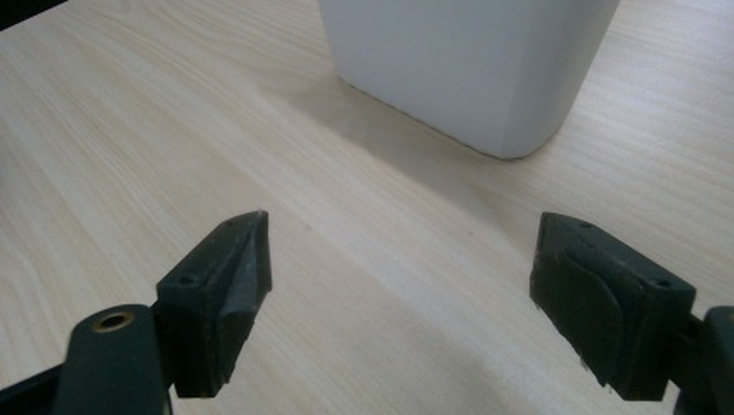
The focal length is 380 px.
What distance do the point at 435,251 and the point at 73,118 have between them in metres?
0.265

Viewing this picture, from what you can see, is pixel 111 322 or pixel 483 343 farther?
pixel 483 343

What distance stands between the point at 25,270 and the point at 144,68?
16.8cm

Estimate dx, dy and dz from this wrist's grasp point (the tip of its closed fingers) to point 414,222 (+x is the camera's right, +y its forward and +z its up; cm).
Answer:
(1.5, 7.2, 0.2)

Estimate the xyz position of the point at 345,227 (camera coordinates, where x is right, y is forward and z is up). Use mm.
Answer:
(-10, 187, -9)

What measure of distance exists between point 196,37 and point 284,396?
0.285 m

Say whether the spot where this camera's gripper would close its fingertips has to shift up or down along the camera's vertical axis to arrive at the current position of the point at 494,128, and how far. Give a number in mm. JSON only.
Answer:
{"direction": "up", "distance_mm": 47}

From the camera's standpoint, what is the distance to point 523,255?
0.169 m

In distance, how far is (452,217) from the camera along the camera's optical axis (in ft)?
0.604

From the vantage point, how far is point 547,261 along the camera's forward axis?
0.090 metres

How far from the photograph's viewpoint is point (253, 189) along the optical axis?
0.207m

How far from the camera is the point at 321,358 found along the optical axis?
0.503 ft

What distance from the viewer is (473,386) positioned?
0.466 feet

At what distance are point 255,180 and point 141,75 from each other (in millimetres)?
154

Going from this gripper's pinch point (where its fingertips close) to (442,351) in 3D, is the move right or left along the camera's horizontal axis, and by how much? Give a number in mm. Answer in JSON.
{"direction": "right", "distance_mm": 22}

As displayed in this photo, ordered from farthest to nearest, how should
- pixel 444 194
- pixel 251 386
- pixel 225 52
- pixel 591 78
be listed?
pixel 225 52, pixel 591 78, pixel 444 194, pixel 251 386

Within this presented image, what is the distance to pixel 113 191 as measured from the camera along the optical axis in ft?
0.717

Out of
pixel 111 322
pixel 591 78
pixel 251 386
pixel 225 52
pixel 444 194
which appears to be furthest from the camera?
pixel 225 52

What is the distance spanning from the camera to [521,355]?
146mm

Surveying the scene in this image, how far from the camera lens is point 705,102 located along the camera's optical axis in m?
0.209

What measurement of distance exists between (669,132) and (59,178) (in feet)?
1.158

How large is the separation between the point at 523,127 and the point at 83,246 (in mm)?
232

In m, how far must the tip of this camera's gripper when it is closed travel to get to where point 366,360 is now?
0.066

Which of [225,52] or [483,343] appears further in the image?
[225,52]

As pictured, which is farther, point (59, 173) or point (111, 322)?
point (59, 173)

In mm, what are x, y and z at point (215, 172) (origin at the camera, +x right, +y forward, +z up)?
(-87, 218, 21)

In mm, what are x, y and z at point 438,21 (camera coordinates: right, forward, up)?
(31, 157, 78)
